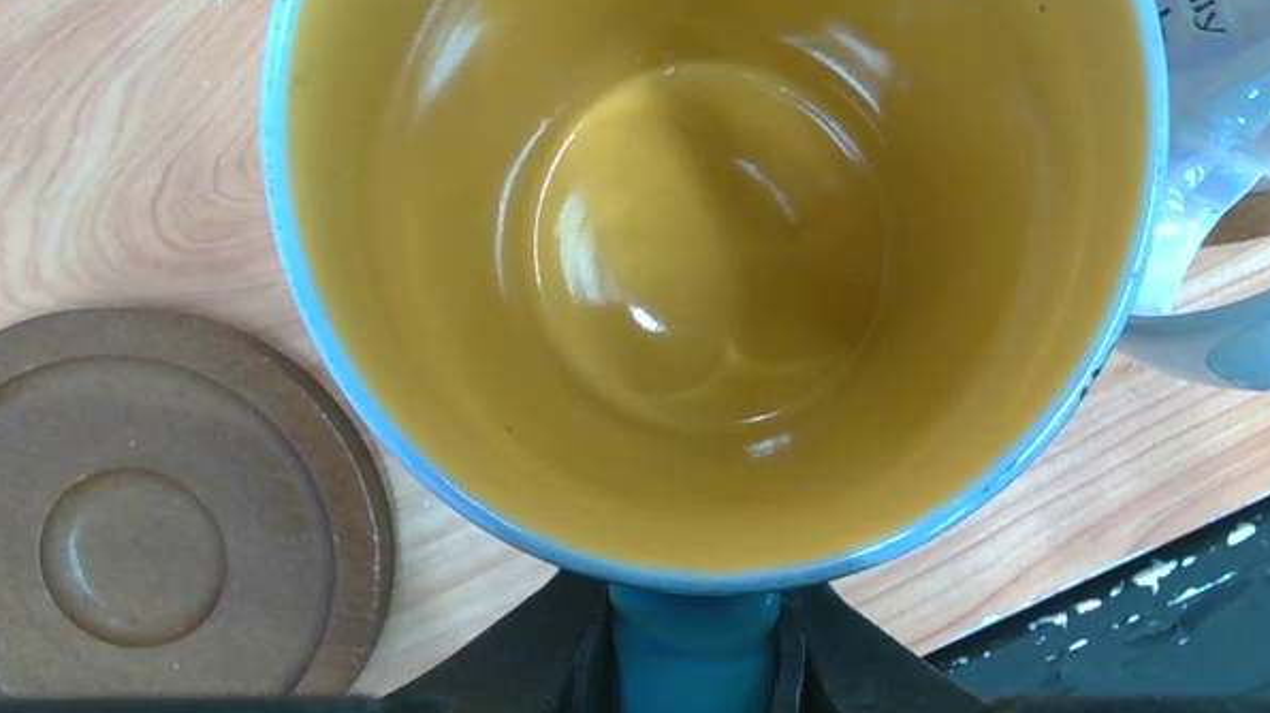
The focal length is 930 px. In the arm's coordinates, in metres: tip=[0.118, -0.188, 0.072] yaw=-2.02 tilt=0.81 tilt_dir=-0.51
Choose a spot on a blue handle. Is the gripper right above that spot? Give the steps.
Blue handle: at (694, 641)
Going straight down, the gripper lands at: (703, 546)
Error right in the picture ~ -0.003 m
Error up in the picture ~ 0.000 m
Picture right, in the arm's axes = (cos(yaw), sin(yaw)) = (cos(-2.02), sin(-2.02)) = (-0.434, -0.901)
Picture up, in the arm's axes = (-sin(yaw), cos(yaw)) = (0.901, -0.434)
Move = error right * picture right + error up * picture up = -0.003 * (-0.434, -0.901) + 0.000 * (0.901, -0.434) = (0.001, 0.003) m
Target = tip + move = (0.118, -0.188) + (0.001, 0.003) = (0.119, -0.185) m
Length of the move = sqrt(0.001**2 + 0.003**2) = 0.003 m
Lined up (within 0.02 m)? 0.003 < 0.02, so yes
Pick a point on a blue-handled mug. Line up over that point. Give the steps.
Blue-handled mug: at (713, 165)
Going straight down, the gripper lands at: (703, 546)
Error right in the picture ~ 0.000 m
Error up in the picture ~ 0.058 m
Picture right, in the arm's axes = (cos(yaw), sin(yaw)) = (cos(-2.02), sin(-2.02)) = (-0.434, -0.901)
Picture up, in the arm's axes = (-sin(yaw), cos(yaw)) = (0.901, -0.434)
Move = error right * picture right + error up * picture up = 0.000 * (-0.434, -0.901) + 0.058 * (0.901, -0.434) = (0.052, -0.025) m
Target = tip + move = (0.118, -0.188) + (0.052, -0.025) = (0.170, -0.213) m
Length of the move = sqrt(0.052**2 + (-0.025)**2) = 0.058 m
Lined up to begin with (within 0.02 m)? 0.058 >= 0.02, so no
